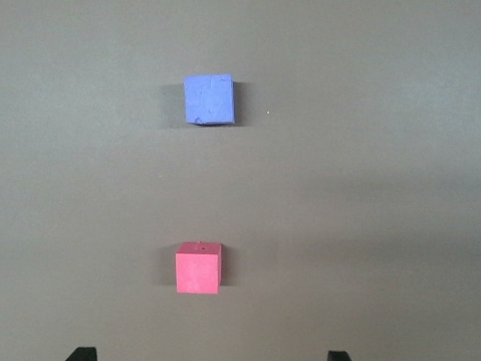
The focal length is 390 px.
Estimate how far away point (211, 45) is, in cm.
54.1
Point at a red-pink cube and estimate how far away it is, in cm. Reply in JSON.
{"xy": [197, 256], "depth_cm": 55.1}
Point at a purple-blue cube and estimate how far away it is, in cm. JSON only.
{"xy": [208, 93], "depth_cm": 50.0}
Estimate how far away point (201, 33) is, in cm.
53.8
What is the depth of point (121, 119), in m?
0.57
